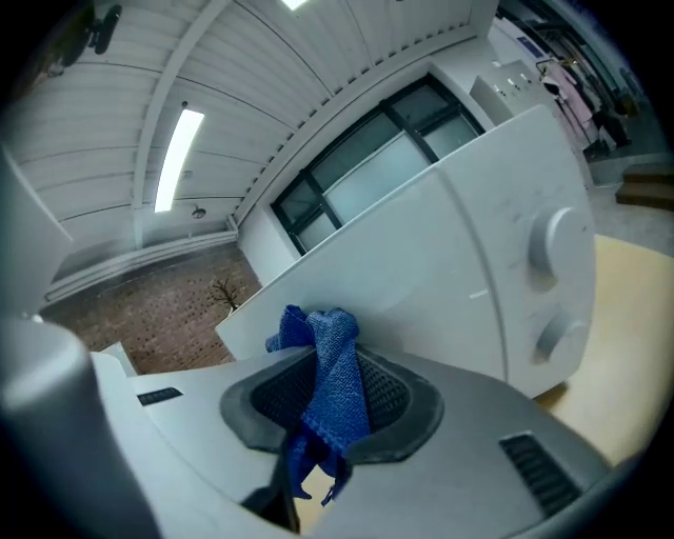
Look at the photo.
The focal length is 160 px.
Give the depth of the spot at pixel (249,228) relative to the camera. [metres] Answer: 3.018 m
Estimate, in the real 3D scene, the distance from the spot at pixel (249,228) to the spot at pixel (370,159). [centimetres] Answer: 261.9 cm
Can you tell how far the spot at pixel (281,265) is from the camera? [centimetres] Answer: 294.2 cm
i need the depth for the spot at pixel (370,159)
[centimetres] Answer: 214.8 cm
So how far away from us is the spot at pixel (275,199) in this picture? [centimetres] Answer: 294.3 cm
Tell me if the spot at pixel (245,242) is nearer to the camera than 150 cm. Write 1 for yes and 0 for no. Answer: 0
